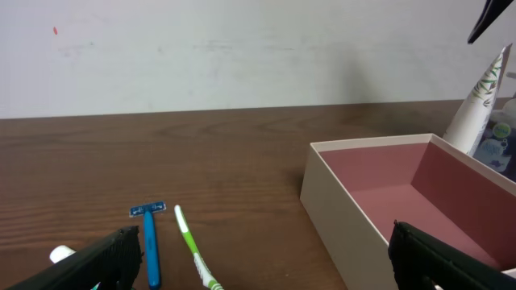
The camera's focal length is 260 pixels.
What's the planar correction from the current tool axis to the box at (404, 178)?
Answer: The gripper should go 22.0 cm right and 14.8 cm down.
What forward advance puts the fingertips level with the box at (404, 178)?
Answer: 26.5 cm forward.
